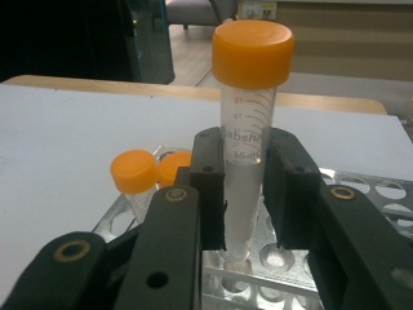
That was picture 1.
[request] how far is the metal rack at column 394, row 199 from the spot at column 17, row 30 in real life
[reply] Around 157 cm
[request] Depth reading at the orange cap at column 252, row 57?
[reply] Around 6 cm
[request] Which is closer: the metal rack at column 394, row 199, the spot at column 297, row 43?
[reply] The metal rack at column 394, row 199
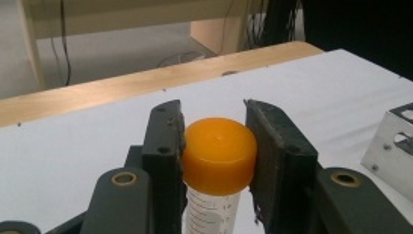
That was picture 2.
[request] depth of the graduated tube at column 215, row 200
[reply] Around 10 cm
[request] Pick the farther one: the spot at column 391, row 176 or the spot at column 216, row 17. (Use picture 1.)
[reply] The spot at column 216, row 17
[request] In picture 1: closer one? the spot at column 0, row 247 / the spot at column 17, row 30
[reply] The spot at column 0, row 247
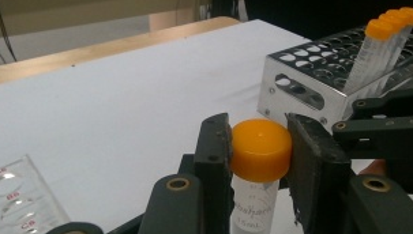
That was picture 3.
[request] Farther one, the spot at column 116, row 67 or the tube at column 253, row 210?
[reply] The spot at column 116, row 67
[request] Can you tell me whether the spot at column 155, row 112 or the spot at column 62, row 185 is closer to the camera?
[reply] The spot at column 62, row 185
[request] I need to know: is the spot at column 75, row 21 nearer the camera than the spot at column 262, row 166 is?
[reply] No
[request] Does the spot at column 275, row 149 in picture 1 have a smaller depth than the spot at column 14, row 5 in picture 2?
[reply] Yes
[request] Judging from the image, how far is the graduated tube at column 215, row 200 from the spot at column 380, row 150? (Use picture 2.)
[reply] Around 33 cm
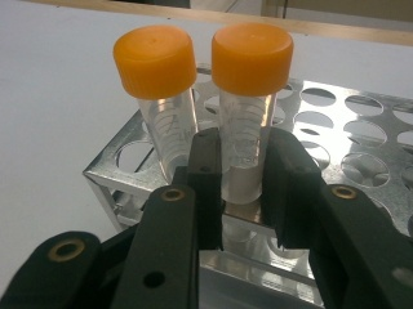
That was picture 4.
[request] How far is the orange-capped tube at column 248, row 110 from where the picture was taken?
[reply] Around 7 cm
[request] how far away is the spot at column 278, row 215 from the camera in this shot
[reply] Around 8 cm
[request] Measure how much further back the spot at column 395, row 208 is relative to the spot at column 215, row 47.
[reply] Around 4 cm
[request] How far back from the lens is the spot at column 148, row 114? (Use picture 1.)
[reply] Around 45 cm
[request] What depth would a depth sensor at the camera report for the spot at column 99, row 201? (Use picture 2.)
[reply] Around 6 cm
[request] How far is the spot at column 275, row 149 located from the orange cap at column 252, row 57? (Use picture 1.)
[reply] Around 3 cm
